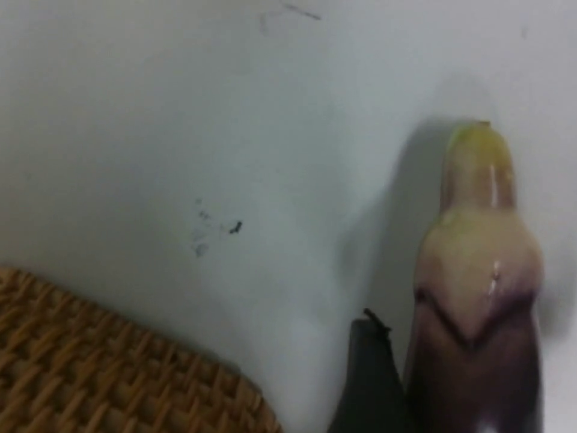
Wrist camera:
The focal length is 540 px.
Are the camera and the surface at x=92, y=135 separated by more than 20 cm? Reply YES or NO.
NO
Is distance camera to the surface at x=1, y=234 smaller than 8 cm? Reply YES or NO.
NO
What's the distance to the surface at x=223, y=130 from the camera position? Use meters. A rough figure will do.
roughly 0.15 m
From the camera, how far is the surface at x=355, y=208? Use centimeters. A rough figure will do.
roughly 15 cm
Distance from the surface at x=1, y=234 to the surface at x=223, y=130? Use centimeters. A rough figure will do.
roughly 8 cm
